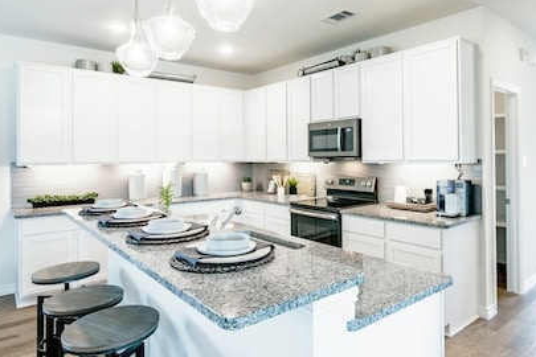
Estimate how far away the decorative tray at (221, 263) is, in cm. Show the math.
Edges: (169, 261), (273, 258)
True size ≈ 36.1 cm
Size in the image = √((273 − 169)² + (261 − 258)²) = 104 px
Focal length ≈ 400 px
Distance = focal length × true size ÷ size in the image = 400 × 36.1 ÷ 104 = 138.8 cm
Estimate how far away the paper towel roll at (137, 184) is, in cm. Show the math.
Edges: (137, 171), (137, 200)
True size ≈ 36.4 cm
Size in the image = 200 − 171 = 29 px
Distance = focal length × true size ÷ size in the image = 400 × 36.4 ÷ 29 = 502.1 cm
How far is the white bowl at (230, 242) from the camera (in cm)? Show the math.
Edges: (204, 241), (250, 241)
True size ≈ 17.5 cm
Size in the image = 250 − 204 = 46 px
Distance = focal length × true size ÷ size in the image = 400 × 17.5 ÷ 46 = 152.2 cm
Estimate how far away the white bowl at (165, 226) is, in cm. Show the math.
Edges: (143, 228), (186, 225)
True size ≈ 21.1 cm
Size in the image = √((186 − 143)² + (228 − 225)²) = 43 px
Distance = focal length × true size ÷ size in the image = 400 × 21.1 ÷ 43 = 196.3 cm
